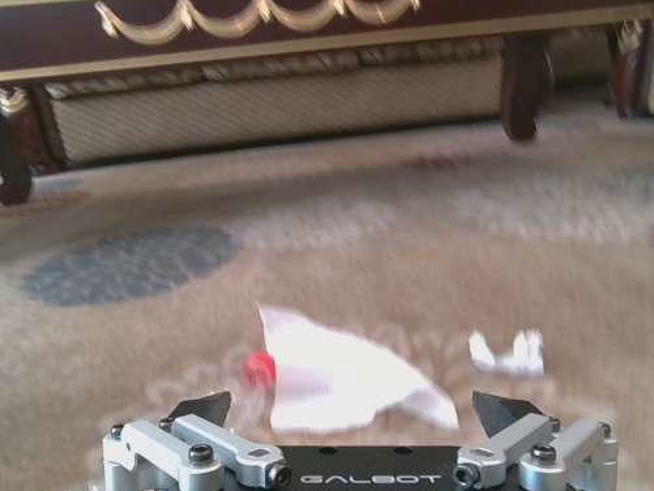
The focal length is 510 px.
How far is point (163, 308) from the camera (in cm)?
69.9
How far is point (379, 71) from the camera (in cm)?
185.6
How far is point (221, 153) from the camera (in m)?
1.944
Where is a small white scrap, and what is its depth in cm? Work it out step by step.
Pixel: (524, 359)
Opposite edges: (470, 354), (541, 353)
Span in pixels = √((541 - 470)² + (354 - 353)²) = 71 px
True span ≈ 6.5 cm
Distance = focal length · true span / span in pixels = 510 · 6.5 / 71 = 46.7 cm
